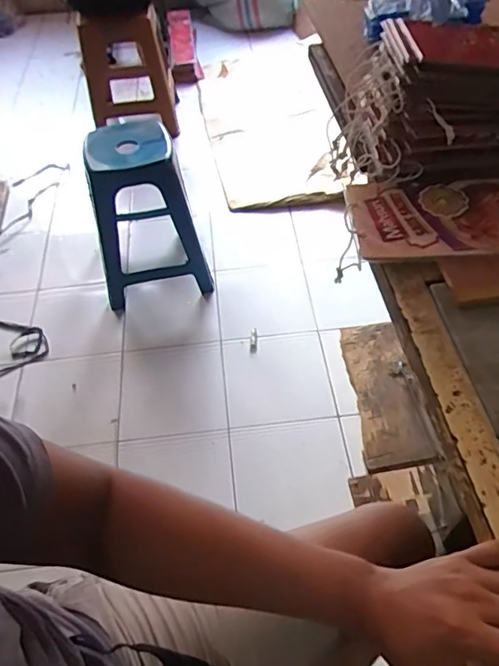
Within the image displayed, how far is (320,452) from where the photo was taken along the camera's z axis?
1.387m

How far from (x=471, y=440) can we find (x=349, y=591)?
15.4 centimetres

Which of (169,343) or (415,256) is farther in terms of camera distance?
(169,343)

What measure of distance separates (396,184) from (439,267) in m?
0.149

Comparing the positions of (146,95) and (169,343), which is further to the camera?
(146,95)

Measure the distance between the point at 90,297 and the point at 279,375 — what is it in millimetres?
726

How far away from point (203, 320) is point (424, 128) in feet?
3.983

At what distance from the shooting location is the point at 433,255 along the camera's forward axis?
53.6 cm

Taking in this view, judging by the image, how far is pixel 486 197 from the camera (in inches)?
23.36

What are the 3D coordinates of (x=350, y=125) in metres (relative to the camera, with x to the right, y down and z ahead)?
(0.126, -0.258, 0.656)

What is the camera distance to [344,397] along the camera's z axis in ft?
4.925

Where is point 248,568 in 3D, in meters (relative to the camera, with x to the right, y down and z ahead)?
(-0.001, 0.197, 0.439)

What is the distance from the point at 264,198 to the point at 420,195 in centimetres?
153.3

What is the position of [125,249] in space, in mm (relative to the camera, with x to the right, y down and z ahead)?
(-508, -344, 2160)

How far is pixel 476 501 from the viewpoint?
39.8 centimetres

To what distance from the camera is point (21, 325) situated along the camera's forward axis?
1752 millimetres

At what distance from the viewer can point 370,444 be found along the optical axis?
1372mm

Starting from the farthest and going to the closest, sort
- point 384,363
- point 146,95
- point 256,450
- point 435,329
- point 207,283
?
point 146,95 → point 207,283 → point 384,363 → point 256,450 → point 435,329

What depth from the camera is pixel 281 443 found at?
1.425 metres

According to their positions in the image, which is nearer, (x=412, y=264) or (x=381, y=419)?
(x=412, y=264)

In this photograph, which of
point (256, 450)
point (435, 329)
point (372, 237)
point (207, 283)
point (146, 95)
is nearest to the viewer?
point (435, 329)

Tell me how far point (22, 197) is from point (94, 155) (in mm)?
967

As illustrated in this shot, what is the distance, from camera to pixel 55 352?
1814mm
